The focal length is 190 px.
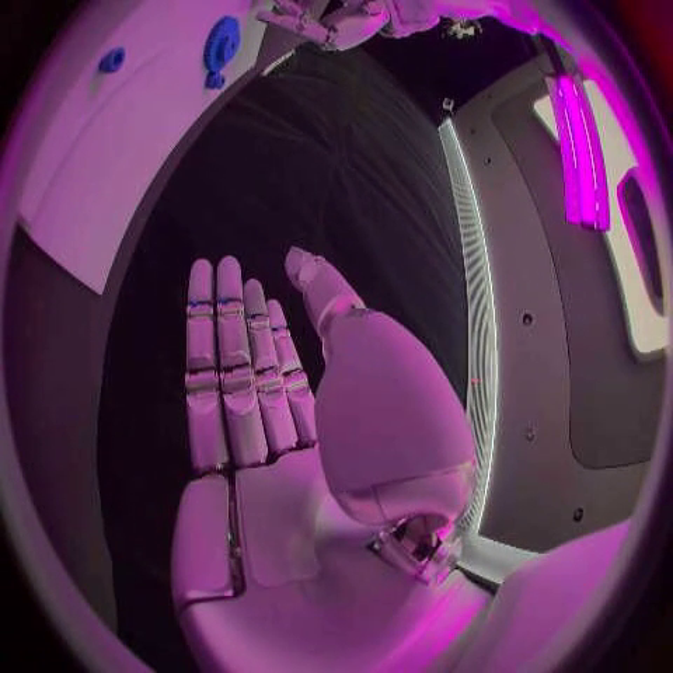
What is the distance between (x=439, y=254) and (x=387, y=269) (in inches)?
23.56

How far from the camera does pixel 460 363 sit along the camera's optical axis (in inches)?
43.86

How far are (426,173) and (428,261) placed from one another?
0.786 meters

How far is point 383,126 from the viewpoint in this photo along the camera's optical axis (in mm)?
1031

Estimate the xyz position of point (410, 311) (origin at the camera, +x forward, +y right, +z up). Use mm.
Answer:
(912, 393, 99)

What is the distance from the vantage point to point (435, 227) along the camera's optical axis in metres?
1.179

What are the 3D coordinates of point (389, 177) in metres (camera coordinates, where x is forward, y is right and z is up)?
(0.962, 0.340, 0.768)

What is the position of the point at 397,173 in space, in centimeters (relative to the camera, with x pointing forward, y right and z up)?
(102.1, 42.2, 85.3)

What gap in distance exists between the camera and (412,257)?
98.0 centimetres

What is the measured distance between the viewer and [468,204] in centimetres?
142.7

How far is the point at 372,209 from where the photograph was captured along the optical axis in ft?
2.797

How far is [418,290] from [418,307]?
8.0cm

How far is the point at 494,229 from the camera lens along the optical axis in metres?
1.266

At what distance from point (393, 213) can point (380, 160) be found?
317 millimetres

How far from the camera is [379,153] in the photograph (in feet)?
3.117

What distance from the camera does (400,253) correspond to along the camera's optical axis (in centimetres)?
92.6

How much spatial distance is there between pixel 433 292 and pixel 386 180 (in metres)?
0.612

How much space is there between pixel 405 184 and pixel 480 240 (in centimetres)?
91.0
